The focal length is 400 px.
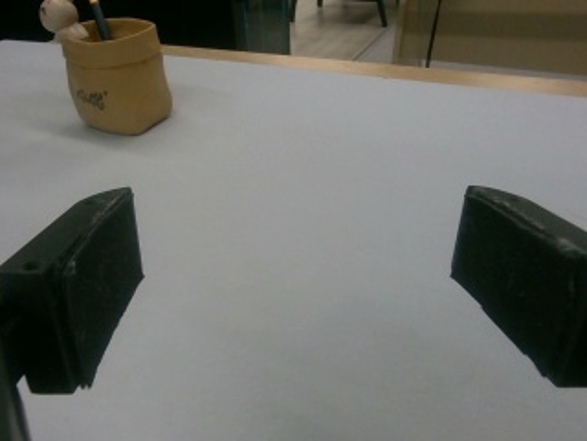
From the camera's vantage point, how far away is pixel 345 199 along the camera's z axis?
25.2 centimetres

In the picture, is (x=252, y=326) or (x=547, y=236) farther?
(x=252, y=326)

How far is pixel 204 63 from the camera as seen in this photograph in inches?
18.68

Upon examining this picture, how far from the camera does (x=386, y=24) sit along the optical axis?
3.192 meters

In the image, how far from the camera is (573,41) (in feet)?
4.312

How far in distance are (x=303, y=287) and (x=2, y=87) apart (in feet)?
1.499

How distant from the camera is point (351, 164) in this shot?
284 millimetres

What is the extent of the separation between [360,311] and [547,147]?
0.205 meters

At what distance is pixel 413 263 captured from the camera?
207 mm

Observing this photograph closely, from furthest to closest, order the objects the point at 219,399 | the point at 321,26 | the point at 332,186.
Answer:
the point at 321,26 → the point at 332,186 → the point at 219,399

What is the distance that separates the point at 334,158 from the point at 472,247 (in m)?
0.210

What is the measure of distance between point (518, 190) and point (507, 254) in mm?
201

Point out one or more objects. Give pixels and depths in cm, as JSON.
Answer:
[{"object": "cup", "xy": [118, 78], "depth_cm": 29.9}]

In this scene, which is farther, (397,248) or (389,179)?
(389,179)

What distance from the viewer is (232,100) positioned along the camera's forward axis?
0.383 metres

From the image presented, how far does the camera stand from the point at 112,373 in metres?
0.163

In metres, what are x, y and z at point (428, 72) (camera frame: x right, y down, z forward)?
(0.157, -0.173, 0.475)

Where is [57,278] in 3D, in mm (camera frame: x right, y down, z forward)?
(-40, 10, 65)
